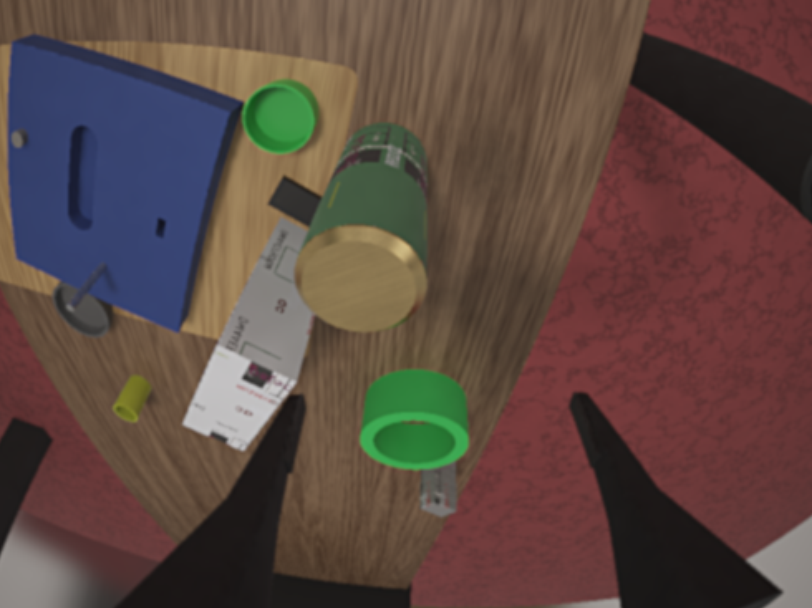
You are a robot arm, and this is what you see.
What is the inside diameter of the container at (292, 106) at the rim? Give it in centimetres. 4.1
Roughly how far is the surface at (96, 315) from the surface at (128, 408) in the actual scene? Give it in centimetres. 10.6
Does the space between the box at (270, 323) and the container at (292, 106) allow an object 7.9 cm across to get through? no
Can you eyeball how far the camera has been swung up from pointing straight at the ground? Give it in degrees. 40
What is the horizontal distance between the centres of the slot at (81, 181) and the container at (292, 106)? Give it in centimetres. 16.1
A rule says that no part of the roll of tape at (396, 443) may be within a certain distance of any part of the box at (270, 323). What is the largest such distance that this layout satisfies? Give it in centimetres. 10.3
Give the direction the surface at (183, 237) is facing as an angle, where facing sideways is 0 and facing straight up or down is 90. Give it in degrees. 90
